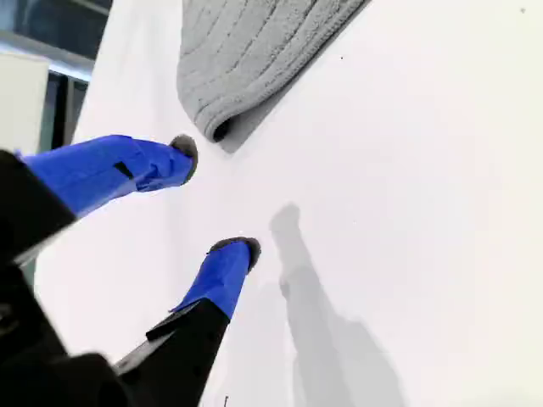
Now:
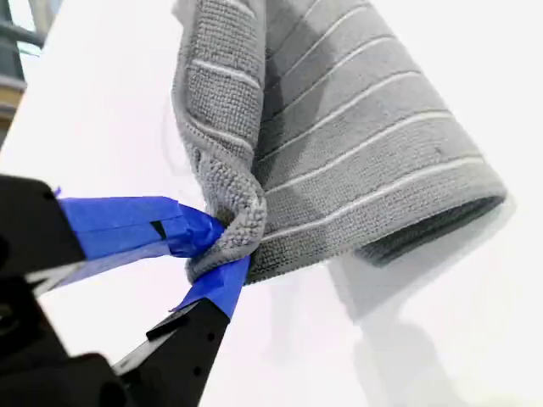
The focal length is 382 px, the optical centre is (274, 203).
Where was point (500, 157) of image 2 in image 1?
out of view
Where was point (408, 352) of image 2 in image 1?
[278, 177]
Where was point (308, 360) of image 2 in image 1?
[196, 217]
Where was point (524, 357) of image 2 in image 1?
[397, 146]
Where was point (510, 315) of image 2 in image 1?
[388, 93]
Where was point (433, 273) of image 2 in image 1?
[316, 72]
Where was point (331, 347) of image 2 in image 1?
[216, 195]
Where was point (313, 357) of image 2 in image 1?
[201, 212]
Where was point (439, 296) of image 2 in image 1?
[317, 97]
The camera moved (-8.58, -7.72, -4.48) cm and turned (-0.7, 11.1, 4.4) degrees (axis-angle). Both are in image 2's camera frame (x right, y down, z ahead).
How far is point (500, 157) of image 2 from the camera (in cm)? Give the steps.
In image 1: out of view, so can't triangulate
Depth by eye ≈ 16.9 cm
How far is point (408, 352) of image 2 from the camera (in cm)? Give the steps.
In image 1: (278, 177)
Lens distortion: small
With the camera's turn undone = (278, 177) rotated by (0.7, -11.1, -4.4) degrees = (201, 174)
Disparity in x = 201 − 408 = -207 px
Pixels from centre = 201 − 274 = -73 px
Depth = (focal length × move right − pixels from centre × move ahead) ÷ disparity = (382 × (-8.58) − (-73) × (-4.48)) ÷ (-207) = (-3277.56 − 327.04) ÷ (-207) = -3604.6 ÷ (-207) = 17.4 cm
